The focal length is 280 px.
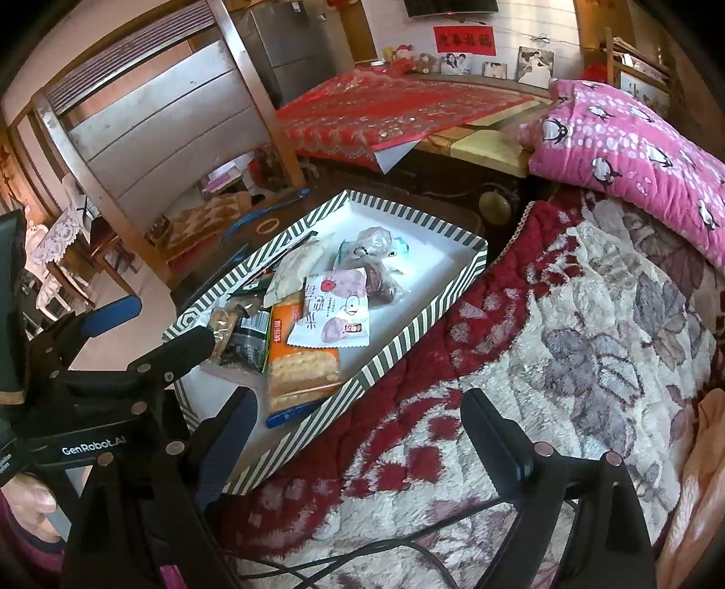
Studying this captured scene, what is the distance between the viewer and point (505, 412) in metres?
0.197

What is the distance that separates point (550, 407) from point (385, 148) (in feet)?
1.870

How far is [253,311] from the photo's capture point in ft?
0.788

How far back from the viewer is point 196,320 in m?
0.319

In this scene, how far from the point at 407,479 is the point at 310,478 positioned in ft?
0.283

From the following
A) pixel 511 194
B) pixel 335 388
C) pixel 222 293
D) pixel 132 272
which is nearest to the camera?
pixel 335 388

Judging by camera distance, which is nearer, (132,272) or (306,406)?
(306,406)

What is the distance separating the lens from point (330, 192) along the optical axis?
1.520 ft

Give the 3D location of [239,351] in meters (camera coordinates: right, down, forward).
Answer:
(-0.104, 0.034, 0.227)

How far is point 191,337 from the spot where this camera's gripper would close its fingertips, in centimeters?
9.3

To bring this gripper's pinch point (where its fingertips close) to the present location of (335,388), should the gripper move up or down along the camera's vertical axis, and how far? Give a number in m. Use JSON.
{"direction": "down", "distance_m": 0.022}

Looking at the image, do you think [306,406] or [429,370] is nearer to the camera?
[306,406]

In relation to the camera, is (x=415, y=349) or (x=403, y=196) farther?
(x=403, y=196)

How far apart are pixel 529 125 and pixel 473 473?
54.4 cm

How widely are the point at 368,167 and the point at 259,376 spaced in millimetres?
688

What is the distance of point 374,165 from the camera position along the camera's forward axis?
0.653 m

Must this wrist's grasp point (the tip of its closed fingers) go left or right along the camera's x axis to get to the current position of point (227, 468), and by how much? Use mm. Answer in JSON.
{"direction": "left", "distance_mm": 46}

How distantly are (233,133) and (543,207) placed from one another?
1.709 feet

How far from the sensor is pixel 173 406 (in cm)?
22.6

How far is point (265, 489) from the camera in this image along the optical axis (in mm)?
216

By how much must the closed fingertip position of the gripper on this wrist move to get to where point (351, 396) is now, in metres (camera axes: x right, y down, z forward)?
(-0.006, 0.030, 0.083)

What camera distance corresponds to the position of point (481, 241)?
25.1 cm

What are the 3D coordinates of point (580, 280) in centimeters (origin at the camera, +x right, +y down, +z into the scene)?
(25.0, -3.6, 23.8)

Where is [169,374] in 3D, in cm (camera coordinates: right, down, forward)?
(-8.8, 2.9, 10.6)

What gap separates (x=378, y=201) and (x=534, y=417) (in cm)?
30.5

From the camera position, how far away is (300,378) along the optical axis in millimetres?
205

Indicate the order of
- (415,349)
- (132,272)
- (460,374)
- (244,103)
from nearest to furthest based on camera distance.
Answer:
(460,374)
(415,349)
(244,103)
(132,272)
